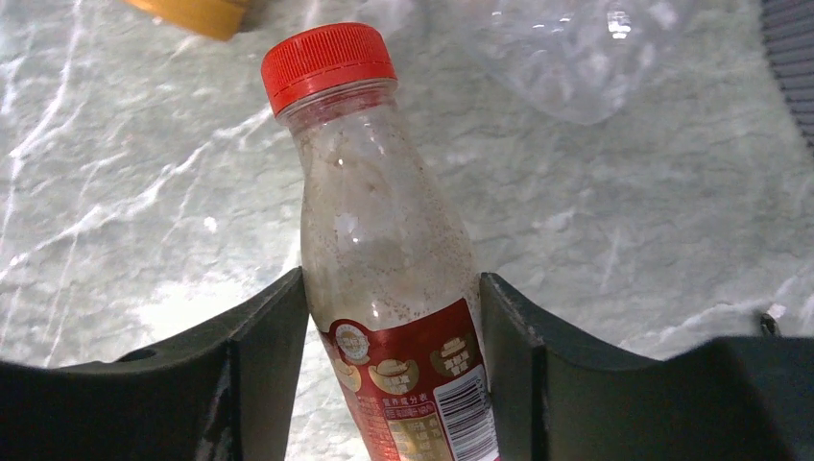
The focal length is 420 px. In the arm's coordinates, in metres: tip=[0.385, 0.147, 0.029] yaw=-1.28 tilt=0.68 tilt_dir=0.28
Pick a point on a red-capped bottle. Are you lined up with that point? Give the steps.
Red-capped bottle: at (388, 254)
Where the gripper would land if lowered vertically: (398, 280)
Offset right in the picture ≈ -0.001 m
Offset up in the picture ≈ 0.017 m
Picture right, in the arm's axes = (cos(yaw), sin(yaw)) = (cos(-1.28), sin(-1.28)) = (0.287, -0.958)
Picture up, in the arm's axes = (-sin(yaw), cos(yaw)) = (0.958, 0.287)
Move = offset right × picture right + offset up × picture up = -0.001 × (0.287, -0.958) + 0.017 × (0.958, 0.287) = (0.016, 0.006) m
Goal = tip + move = (0.385, 0.147) + (0.016, 0.006) = (0.401, 0.153) m
Distance to move = √(0.016² + 0.006²) = 0.017 m
Lined up (within 0.02 m)? 0.017 < 0.02, so yes
